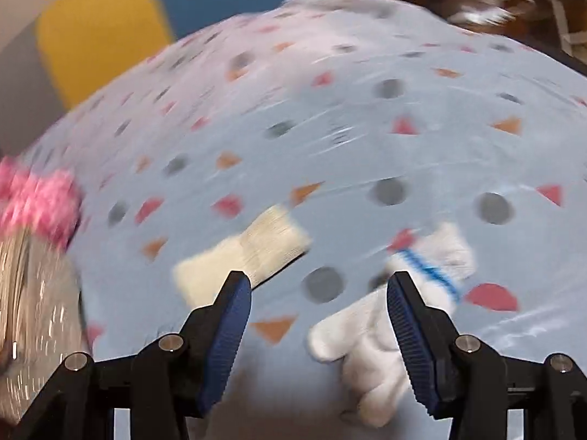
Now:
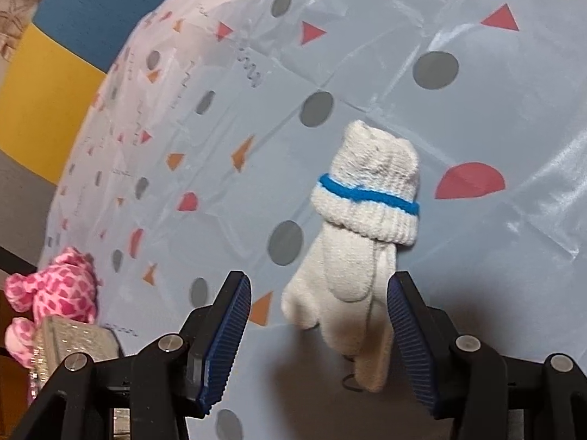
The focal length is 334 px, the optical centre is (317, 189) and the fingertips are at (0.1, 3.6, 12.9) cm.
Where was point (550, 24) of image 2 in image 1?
[585, 211]
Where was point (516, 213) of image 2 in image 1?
[518, 329]
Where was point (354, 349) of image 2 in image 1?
[367, 388]
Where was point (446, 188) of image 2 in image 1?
[475, 296]
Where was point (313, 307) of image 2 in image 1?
[341, 345]
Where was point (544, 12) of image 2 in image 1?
[584, 201]
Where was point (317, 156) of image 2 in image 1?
[378, 230]
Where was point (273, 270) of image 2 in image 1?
[303, 301]
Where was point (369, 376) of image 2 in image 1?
[372, 413]
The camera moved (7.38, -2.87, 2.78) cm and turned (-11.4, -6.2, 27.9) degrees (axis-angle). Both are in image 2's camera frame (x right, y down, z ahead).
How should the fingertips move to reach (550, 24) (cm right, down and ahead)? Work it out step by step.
In image 1: (585, 211)
Lens distortion: too large to triangulate
Estimated depth ≈ 14.9 cm
Right of the camera ≈ 14.3 cm
Down from the camera ≈ -10.1 cm
Offset = (right, down, depth) − fingertips = (14.3, -10.1, 14.9) − (0.1, 3.6, 12.9) = (14.2, -13.7, 2.0) cm
Between the fingers? no
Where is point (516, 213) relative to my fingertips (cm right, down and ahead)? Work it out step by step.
In image 1: (518, 329)
Lens distortion: too large to triangulate
Estimated depth ≈ 13.7 cm
Right of the camera ≈ 9.3 cm
Down from the camera ≈ 1.2 cm
Offset = (right, down, depth) − fingertips = (9.3, 1.2, 13.7) − (0.1, 3.6, 12.9) = (9.2, -2.4, 0.8) cm
Between the fingers? no
